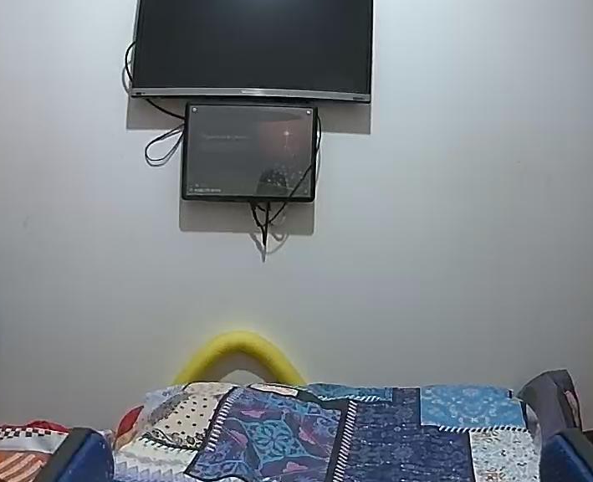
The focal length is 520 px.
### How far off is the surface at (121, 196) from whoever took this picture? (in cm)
153

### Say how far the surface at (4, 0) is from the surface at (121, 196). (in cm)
85

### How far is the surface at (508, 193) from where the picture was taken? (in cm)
165

